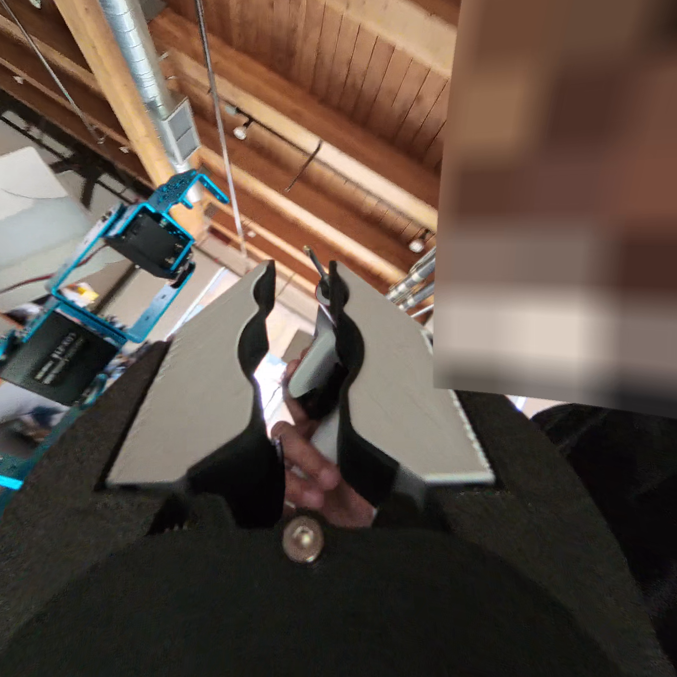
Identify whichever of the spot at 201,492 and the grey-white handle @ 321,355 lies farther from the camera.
The grey-white handle @ 321,355 is deeper.
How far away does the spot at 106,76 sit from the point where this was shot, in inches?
Roughly 112 inches.
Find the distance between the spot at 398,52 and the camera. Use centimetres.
Roughly 215 centimetres from the viewpoint.
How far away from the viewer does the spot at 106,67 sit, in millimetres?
Maybe 2709 millimetres.
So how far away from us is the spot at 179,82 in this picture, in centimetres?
Roughly 345 centimetres from the viewpoint.
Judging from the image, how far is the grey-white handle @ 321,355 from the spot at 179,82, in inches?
My estimate is 177 inches.
